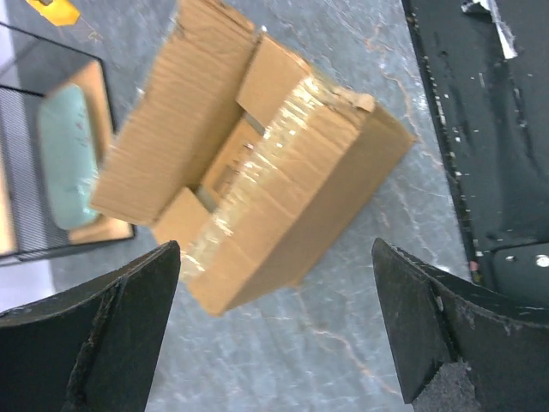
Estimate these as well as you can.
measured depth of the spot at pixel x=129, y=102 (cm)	52
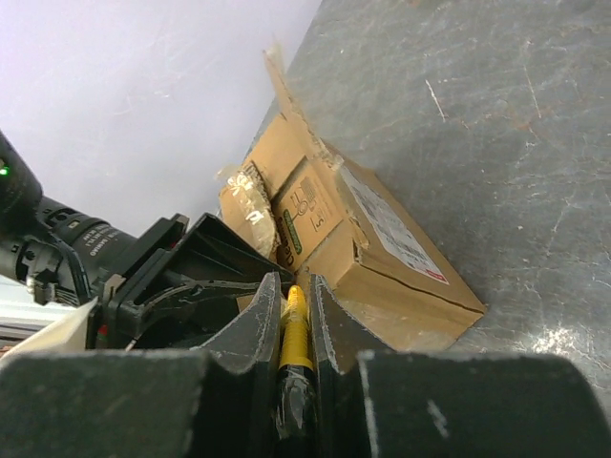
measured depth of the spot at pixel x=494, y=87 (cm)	34
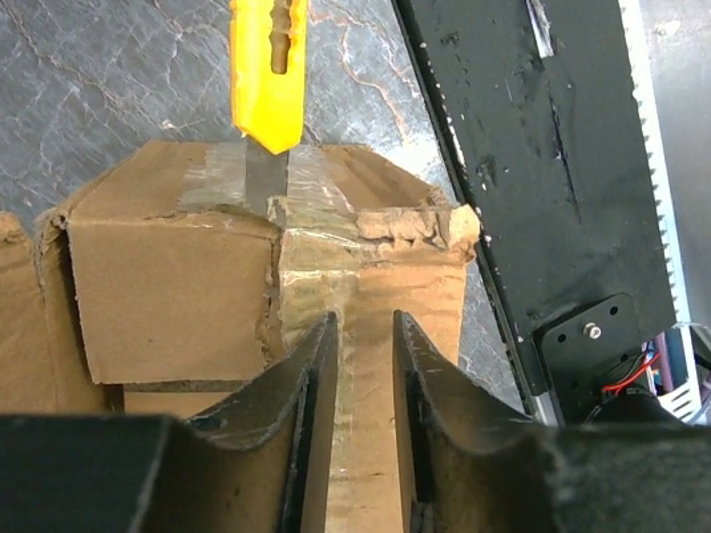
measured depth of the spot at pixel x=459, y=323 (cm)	16
